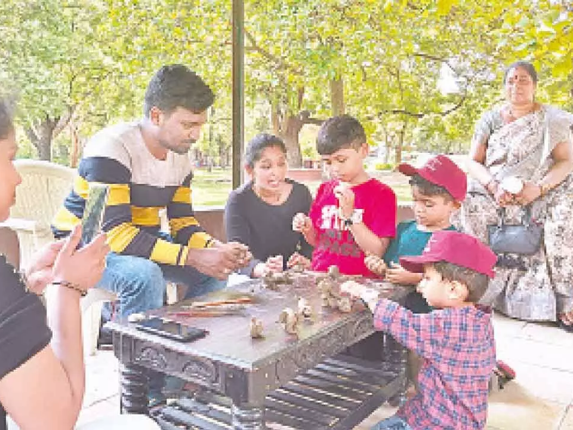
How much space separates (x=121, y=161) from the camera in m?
2.51

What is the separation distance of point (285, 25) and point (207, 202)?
6.30ft

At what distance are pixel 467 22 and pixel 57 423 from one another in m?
5.54

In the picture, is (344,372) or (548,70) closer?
(344,372)

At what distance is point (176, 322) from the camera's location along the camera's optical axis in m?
1.87

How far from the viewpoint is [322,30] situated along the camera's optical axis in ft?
19.7

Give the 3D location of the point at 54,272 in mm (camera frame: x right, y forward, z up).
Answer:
(-482, 1258, -119)

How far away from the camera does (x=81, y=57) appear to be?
20.1 feet

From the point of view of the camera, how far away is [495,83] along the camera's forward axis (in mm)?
5382

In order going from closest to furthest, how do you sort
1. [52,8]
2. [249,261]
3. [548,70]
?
[249,261] → [548,70] → [52,8]

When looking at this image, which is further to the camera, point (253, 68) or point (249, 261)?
point (253, 68)

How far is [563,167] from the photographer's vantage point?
3929 millimetres

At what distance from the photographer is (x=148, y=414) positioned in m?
1.99

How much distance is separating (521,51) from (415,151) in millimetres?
1491

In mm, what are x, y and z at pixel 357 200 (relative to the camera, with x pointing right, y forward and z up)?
(324, 2817, 64)

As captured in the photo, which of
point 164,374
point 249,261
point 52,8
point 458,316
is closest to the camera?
point 458,316

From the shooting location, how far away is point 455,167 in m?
2.63

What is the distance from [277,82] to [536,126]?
8.89 ft

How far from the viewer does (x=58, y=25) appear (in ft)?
19.5

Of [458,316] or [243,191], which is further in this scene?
[243,191]

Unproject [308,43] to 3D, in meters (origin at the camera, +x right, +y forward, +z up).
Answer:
(0.21, 6.03, 1.69)

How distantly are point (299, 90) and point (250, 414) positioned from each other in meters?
4.77

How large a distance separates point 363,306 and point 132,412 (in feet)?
2.76
